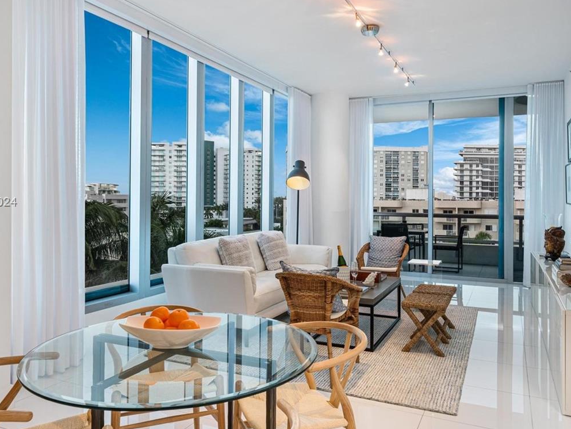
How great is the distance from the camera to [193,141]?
543 centimetres

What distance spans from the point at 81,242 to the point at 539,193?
5922 mm

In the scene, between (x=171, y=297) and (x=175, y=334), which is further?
(x=171, y=297)

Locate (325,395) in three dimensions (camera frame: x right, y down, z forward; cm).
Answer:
(26, 116, 317)

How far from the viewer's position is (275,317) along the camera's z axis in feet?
15.9

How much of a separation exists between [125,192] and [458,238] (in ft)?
17.1

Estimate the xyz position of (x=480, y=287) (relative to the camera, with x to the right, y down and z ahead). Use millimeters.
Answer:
(2775, 1034, 6952)

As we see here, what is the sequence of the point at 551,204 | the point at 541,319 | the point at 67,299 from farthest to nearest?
1. the point at 551,204
2. the point at 541,319
3. the point at 67,299

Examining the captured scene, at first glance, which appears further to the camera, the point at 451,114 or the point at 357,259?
the point at 451,114

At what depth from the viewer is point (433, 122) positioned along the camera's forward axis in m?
7.69

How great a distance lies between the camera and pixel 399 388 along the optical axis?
10.6 ft

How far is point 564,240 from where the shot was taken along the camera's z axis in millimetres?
4652

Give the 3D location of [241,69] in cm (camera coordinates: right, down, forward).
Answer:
(-55, -182, 609)

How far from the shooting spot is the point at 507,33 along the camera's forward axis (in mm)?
4780

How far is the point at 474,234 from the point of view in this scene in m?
7.58

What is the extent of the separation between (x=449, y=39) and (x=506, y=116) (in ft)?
9.23

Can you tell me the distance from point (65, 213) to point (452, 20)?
3.70 meters

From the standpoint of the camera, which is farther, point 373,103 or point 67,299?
point 373,103

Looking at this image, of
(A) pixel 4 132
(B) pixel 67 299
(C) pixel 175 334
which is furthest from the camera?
(B) pixel 67 299

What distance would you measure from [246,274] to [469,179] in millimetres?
4787

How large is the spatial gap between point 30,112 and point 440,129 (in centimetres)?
608

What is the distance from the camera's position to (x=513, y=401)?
3056 mm

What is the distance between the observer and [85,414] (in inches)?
77.7
